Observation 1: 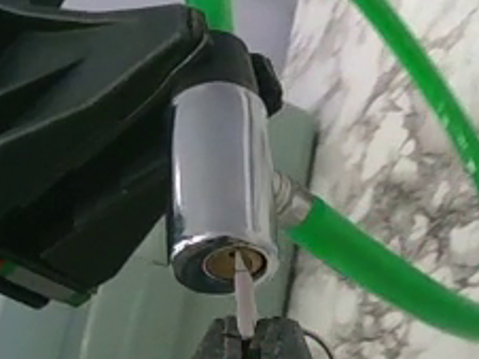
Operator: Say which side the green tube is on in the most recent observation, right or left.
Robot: right
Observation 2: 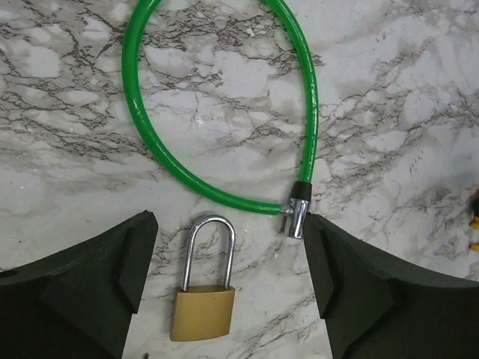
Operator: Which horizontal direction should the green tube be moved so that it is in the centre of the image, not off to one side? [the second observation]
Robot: right
